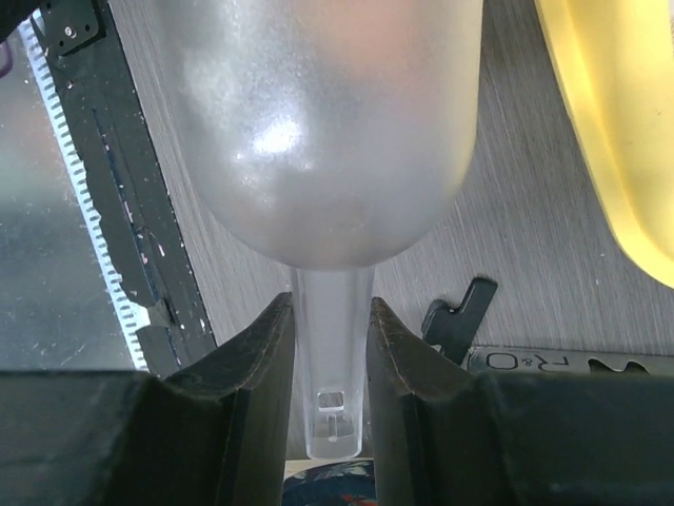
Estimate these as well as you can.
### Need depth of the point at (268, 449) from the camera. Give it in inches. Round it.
about 3in

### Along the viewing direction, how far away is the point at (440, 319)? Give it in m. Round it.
about 0.35m

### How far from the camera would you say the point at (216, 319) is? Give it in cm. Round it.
about 45cm

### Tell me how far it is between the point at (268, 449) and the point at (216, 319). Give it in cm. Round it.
about 39cm

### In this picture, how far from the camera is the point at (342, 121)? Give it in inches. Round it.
about 3in

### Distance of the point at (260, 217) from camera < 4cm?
no

